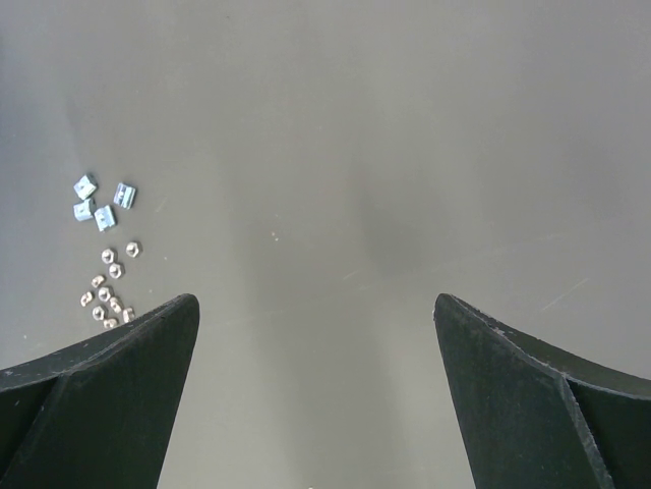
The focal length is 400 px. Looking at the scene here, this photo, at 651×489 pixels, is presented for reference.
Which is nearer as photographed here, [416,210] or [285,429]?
[416,210]

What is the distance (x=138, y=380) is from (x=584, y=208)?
269 millimetres

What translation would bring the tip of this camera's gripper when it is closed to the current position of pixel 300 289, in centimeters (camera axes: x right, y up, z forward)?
(-1.6, -1.3, 16.7)

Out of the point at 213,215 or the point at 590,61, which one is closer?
the point at 590,61

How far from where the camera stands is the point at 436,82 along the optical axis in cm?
28.1

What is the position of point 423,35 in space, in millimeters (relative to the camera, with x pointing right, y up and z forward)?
(70, 152, 283)

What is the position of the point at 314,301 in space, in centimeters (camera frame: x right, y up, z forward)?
(-0.8, -4.1, 31.2)

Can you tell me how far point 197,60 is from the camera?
13.53 inches

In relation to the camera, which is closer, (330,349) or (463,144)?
(463,144)

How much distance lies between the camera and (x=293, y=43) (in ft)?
1.03

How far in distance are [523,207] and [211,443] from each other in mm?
315

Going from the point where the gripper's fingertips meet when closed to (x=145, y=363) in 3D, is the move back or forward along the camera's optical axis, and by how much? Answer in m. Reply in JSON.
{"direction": "back", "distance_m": 0.043}

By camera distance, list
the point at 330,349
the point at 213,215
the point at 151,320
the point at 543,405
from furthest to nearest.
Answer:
the point at 213,215, the point at 330,349, the point at 151,320, the point at 543,405

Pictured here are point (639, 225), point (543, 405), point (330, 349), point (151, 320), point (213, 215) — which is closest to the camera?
point (543, 405)

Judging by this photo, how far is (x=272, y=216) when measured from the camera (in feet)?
1.06

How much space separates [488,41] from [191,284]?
297mm

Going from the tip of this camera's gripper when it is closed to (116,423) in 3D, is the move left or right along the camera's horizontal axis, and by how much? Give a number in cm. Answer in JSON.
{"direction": "left", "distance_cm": 4.5}

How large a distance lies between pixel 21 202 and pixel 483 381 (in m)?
0.48

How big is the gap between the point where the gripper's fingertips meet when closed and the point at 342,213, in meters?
0.16

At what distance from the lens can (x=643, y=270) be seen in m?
0.24

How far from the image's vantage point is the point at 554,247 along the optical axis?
25.9cm

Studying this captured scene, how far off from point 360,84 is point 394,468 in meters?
0.29

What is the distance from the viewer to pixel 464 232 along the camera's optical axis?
27.7 cm

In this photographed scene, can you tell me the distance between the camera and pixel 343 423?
1.005 ft

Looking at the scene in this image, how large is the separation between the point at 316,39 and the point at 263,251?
0.17 m

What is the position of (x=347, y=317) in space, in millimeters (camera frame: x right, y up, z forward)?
(17, -53, 304)

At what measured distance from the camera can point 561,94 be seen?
0.26 m
